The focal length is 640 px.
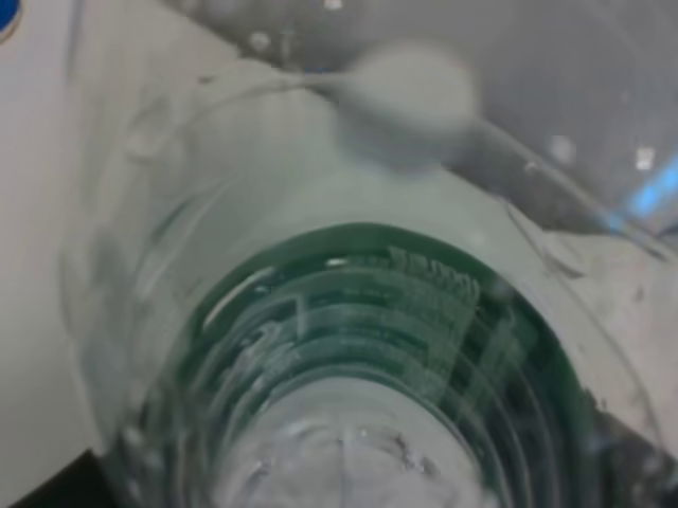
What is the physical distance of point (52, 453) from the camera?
20.7cm

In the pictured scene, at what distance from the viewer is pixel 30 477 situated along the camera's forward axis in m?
0.202

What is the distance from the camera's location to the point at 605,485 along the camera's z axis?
0.273ft

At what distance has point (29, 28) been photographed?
1.017ft

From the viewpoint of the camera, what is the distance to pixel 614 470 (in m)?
0.084

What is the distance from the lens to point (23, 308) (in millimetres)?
233

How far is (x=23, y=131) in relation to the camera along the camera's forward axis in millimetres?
276

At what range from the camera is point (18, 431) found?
0.209m

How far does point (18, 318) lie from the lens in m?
0.231
